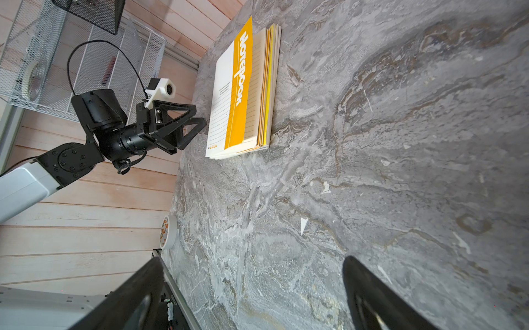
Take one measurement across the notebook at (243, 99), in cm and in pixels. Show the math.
Real size ≈ 21.8 cm
Edges: (237, 154), (252, 24)
Size in the image = √((252 − 237)² + (154 − 24)²) = 131 px
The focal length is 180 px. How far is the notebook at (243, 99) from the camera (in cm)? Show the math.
Distance from the camera = focal length × real size ÷ size in the image = 180 × 21.8 ÷ 131 = 30.0 cm
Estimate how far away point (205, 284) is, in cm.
36.8
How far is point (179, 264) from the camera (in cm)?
48.8
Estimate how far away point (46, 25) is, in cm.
50.0
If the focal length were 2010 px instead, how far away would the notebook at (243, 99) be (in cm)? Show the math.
Distance from the camera = focal length × real size ÷ size in the image = 2010 × 21.8 ÷ 131 = 334.5 cm
